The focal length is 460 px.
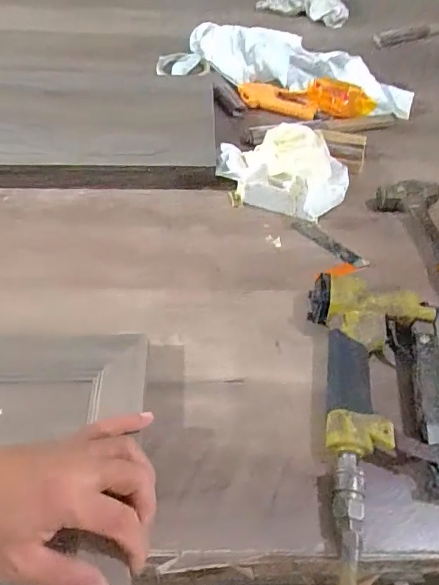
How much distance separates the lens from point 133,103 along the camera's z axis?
2.091 ft

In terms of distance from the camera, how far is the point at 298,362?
0.43 meters

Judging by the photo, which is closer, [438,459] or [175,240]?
[438,459]

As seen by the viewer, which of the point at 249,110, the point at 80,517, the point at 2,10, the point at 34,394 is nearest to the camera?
the point at 80,517

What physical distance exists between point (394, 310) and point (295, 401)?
0.13 m

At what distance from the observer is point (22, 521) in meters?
0.29

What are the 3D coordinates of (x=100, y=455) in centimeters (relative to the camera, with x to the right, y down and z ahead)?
(-8.5, 11.6, 32.6)

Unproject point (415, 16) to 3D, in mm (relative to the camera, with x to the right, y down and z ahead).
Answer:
(349, -494, 819)

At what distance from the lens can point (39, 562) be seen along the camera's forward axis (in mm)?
288

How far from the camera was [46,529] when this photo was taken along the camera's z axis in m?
0.29

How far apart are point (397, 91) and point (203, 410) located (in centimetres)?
57.0

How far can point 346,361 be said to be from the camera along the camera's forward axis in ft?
1.35

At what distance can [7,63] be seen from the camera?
782 mm

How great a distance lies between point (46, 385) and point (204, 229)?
254 millimetres

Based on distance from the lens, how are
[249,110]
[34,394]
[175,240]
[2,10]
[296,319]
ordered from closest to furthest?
[34,394] → [296,319] → [175,240] → [249,110] → [2,10]

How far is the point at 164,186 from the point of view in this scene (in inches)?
23.46

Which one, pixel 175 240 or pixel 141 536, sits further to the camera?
pixel 175 240

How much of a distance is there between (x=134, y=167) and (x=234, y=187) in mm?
129

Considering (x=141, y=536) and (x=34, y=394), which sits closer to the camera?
(x=141, y=536)

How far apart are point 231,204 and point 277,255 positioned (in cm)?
10.8

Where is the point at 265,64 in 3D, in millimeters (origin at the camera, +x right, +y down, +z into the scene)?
(76, -375, 753)

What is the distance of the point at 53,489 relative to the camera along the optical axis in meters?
0.30

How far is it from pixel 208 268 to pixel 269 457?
217mm
